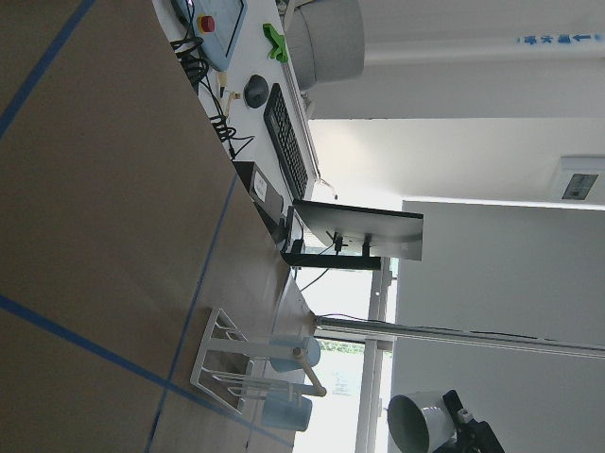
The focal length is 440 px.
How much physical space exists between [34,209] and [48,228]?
25mm

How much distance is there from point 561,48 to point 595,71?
216 mm

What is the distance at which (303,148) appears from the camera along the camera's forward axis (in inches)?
63.17

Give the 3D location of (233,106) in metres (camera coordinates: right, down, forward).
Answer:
(-0.165, -0.294, 1.049)

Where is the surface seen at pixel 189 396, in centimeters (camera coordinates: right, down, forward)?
(-18.3, 27.1, 70.9)

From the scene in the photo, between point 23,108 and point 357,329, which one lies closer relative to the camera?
point 23,108

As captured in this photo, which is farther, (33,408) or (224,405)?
(224,405)

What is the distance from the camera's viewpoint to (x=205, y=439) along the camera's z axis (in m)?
0.768

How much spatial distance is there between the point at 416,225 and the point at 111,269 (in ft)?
2.427

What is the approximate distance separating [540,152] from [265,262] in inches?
76.68

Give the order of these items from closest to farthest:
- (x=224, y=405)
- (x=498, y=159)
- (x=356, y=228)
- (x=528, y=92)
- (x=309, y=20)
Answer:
(x=224, y=405) < (x=356, y=228) < (x=309, y=20) < (x=528, y=92) < (x=498, y=159)

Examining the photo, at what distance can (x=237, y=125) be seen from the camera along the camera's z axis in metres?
1.075

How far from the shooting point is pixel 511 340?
50.86 inches

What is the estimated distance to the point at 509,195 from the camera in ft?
8.863

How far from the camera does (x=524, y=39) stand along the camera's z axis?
217.8 centimetres

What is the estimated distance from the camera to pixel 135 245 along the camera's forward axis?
1.836ft

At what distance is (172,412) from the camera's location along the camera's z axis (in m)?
0.661

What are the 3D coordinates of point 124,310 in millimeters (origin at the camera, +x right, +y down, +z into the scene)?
(-222, 101, 545)

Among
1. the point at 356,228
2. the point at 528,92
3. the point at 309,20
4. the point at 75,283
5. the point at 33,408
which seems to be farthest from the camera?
the point at 528,92

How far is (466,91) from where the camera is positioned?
228.5 cm

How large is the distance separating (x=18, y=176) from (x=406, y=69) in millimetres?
2342

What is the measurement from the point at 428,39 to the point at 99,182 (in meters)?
2.385

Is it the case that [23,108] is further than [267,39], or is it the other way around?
[267,39]
